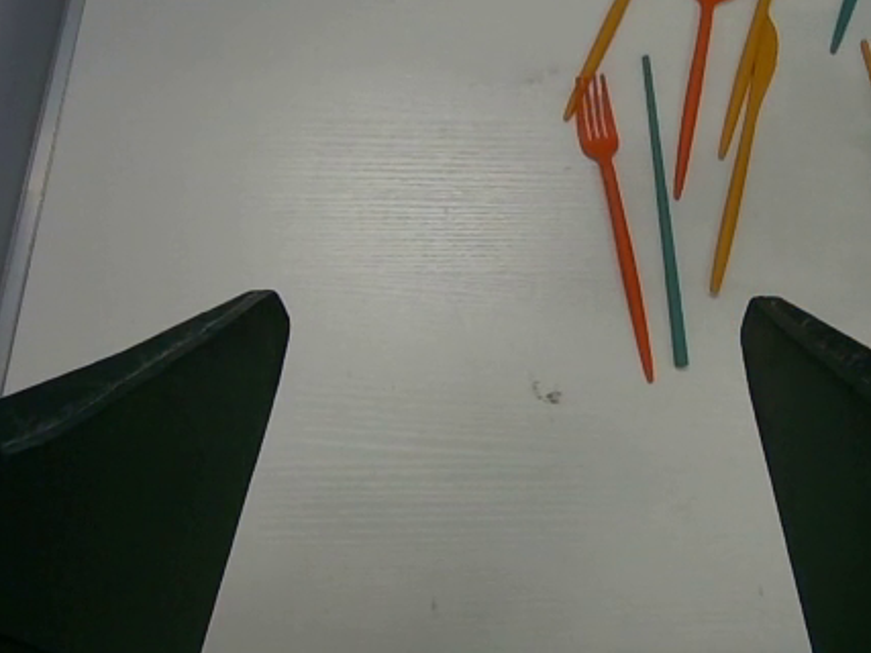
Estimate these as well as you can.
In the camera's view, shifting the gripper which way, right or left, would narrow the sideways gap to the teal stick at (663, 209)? Right.
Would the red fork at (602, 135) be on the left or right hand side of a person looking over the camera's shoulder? Right.
